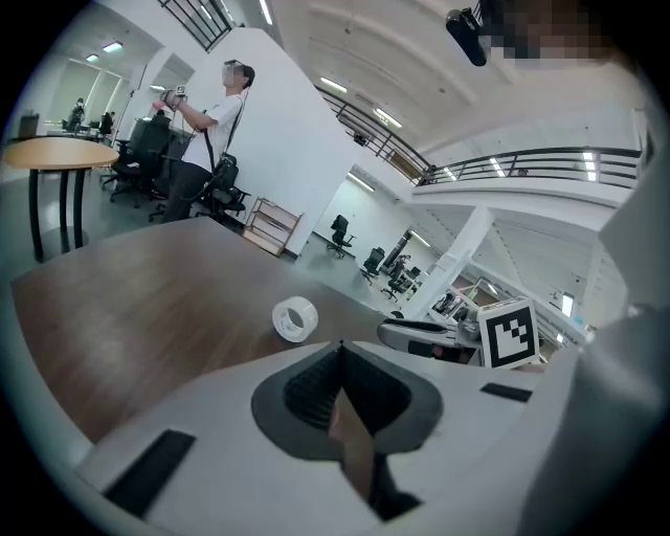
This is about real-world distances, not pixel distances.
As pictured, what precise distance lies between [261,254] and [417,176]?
4827mm

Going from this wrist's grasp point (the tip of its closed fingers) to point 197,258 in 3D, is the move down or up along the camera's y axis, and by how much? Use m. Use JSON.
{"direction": "up", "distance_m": 0.079}

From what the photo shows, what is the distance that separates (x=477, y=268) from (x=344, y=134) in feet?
9.162

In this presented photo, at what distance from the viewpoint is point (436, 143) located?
405.5 cm

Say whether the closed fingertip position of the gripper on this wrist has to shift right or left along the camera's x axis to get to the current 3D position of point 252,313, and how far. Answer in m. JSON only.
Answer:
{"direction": "left", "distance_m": 0.235}

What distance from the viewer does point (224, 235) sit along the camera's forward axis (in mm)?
607

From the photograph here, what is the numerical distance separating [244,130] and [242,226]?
1.616 m

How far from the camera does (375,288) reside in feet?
16.480

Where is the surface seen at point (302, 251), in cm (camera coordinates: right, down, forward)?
(-77.8, -31.9, 339.9)

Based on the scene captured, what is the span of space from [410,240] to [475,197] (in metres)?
4.392

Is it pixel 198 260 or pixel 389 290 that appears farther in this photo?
pixel 389 290

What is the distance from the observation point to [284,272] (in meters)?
0.666

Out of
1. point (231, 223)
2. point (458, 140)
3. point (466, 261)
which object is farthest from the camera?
point (458, 140)

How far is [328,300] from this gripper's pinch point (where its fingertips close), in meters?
0.577

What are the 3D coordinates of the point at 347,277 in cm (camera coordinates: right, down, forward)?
(22.6, 28.0, 377.5)

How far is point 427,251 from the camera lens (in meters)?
6.445

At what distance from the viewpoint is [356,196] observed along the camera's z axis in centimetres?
492.4

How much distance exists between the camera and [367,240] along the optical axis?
549.5cm

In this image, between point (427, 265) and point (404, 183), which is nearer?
point (404, 183)

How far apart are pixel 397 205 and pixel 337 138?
3.636 meters

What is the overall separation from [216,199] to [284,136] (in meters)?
1.433

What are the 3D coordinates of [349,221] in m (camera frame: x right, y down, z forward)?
(0.388, -1.519, 5.210)

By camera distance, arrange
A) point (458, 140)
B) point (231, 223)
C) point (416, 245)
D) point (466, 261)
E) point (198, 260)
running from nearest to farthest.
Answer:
1. point (198, 260)
2. point (466, 261)
3. point (231, 223)
4. point (458, 140)
5. point (416, 245)

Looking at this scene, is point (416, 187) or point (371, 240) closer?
point (416, 187)

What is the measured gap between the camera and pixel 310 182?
234.7 cm

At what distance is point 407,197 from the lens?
152.57 inches

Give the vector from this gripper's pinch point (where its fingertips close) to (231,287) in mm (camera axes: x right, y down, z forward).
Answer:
(-316, 8, 300)
